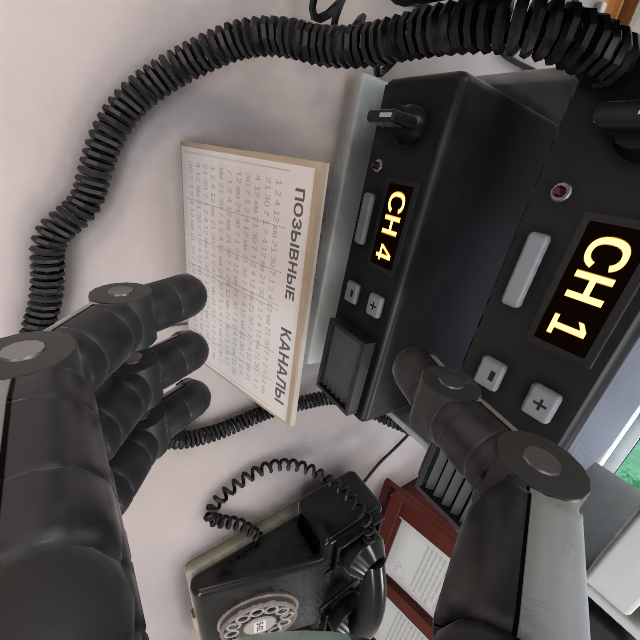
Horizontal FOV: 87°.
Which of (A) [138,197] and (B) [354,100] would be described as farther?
(B) [354,100]

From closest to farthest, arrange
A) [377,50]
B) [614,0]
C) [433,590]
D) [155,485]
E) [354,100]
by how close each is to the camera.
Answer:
[377,50], [354,100], [155,485], [433,590], [614,0]

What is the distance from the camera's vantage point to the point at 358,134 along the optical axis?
0.763ft

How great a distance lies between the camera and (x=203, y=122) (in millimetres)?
190

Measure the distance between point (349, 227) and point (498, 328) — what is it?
0.494 ft

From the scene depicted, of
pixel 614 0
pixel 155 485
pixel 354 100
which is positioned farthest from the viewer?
pixel 614 0

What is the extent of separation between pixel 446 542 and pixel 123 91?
58.4 cm

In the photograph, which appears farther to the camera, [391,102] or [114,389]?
[391,102]

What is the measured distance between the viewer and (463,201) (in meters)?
0.18

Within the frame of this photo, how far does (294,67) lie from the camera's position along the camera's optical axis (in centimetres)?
20.4

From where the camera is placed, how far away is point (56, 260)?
0.17m

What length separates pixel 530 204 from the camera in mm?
131

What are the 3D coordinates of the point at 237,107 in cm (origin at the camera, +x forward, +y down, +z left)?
(19.6, -12.5, 4.8)

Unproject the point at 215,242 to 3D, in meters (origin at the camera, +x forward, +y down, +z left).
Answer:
(0.191, -0.044, 0.060)

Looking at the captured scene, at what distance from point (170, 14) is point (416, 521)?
23.46 inches

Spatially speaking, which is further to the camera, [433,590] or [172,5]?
[433,590]

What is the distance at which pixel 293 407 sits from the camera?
7.44 inches

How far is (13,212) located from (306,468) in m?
0.32

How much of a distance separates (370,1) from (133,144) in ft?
0.57

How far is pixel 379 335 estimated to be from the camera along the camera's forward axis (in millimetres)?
205

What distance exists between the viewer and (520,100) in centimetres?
18.5

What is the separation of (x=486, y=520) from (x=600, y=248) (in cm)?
9.9

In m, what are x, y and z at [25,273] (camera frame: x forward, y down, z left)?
(0.175, -0.024, 0.154)
